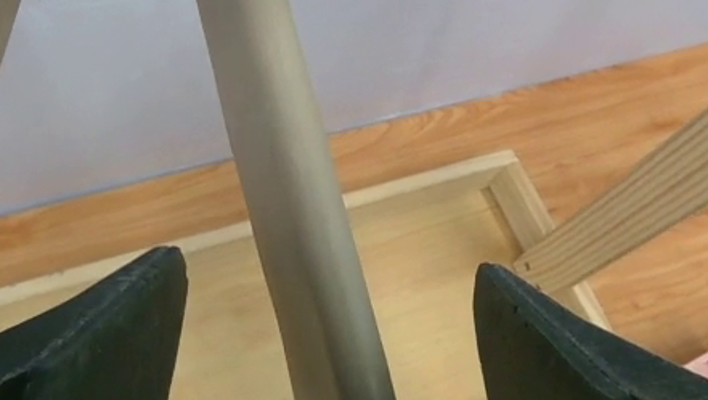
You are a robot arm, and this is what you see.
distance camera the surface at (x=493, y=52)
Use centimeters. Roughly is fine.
68 centimeters.

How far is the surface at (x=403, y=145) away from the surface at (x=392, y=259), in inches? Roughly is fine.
5 inches.

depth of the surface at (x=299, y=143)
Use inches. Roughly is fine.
5 inches.

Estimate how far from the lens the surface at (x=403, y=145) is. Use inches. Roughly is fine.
28 inches.

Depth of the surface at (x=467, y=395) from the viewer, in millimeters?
597 millimeters.

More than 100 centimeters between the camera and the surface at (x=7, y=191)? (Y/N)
N.

